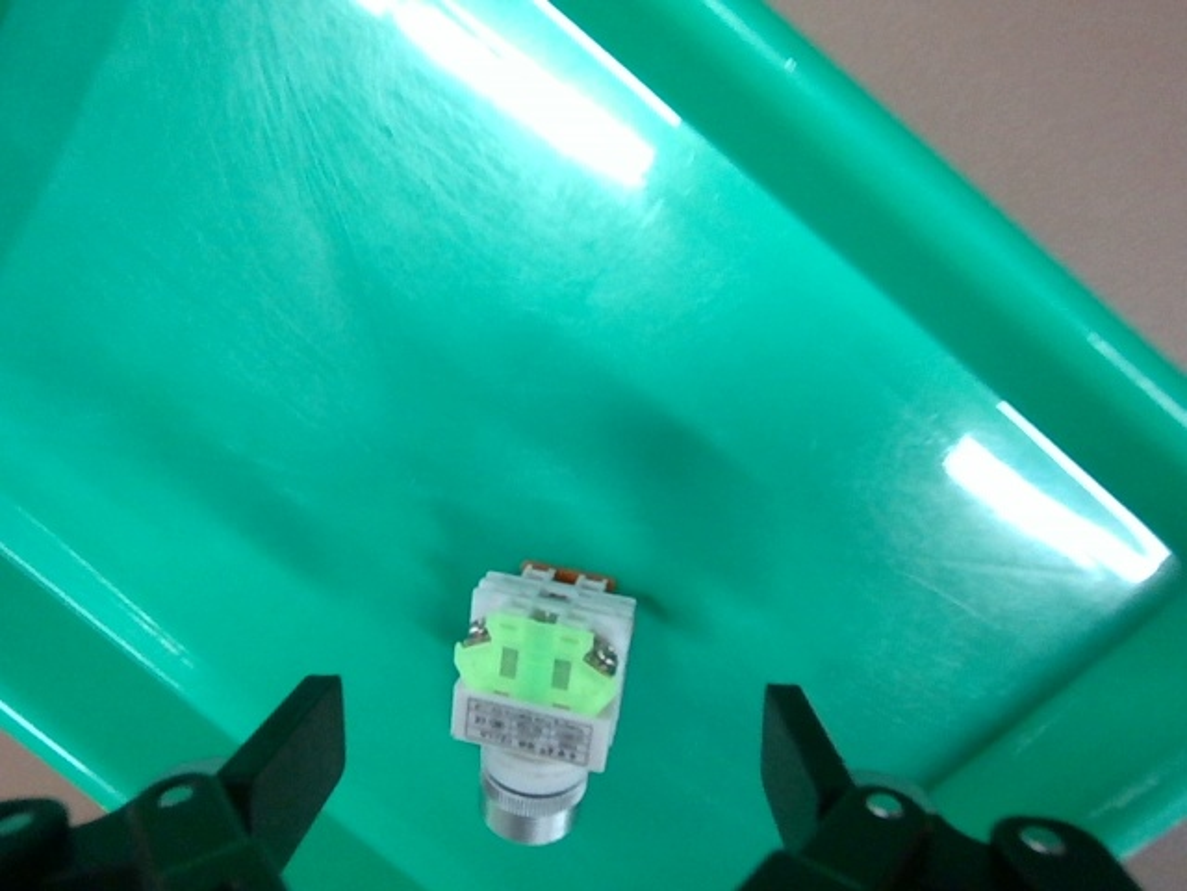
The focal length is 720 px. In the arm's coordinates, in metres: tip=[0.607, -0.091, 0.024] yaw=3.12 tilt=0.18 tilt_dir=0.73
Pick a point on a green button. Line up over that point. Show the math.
Green button: at (535, 691)
Spot straight below the gripper: (554, 725)
Gap right in the picture ≈ -0.004 m
Gap up in the picture ≈ 0.009 m
Picture right, in the arm's axes = (cos(yaw), sin(yaw)) = (cos(3.12), sin(3.12)) = (-1.000, 0.022)
Picture up, in the arm's axes = (-sin(yaw), cos(yaw)) = (-0.022, -1.000)
Move = gap right × picture right + gap up × picture up = -0.004 × (-1.000, 0.022) + 0.009 × (-0.022, -1.000) = (0.004, -0.009) m
Target = tip + move = (0.607, -0.091) + (0.004, -0.009) = (0.611, -0.100) m
Length of the move = √(0.004² + (-0.009)²) = 0.010 m
Already lined up (within 0.02 m)? 0.010 < 0.02, so yes
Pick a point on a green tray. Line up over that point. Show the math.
Green tray: at (870, 299)
Spot straight below the gripper: (554, 725)
Gap right in the picture ≈ 0.069 m
Gap up in the picture ≈ 0.094 m
Picture right, in the arm's axes = (cos(yaw), sin(yaw)) = (cos(3.12), sin(3.12)) = (-1.000, 0.022)
Picture up, in the arm's axes = (-sin(yaw), cos(yaw)) = (-0.022, -1.000)
Move = gap right × picture right + gap up × picture up = 0.069 × (-1.000, 0.022) + 0.094 × (-0.022, -1.000) = (-0.071, -0.092) m
Target = tip + move = (0.607, -0.091) + (-0.071, -0.092) = (0.536, -0.183) m
Length of the move = √((-0.071)² + (-0.092)²) = 0.116 m
Already lined up (within 0.02 m)? 0.116 ≥ 0.02, so no
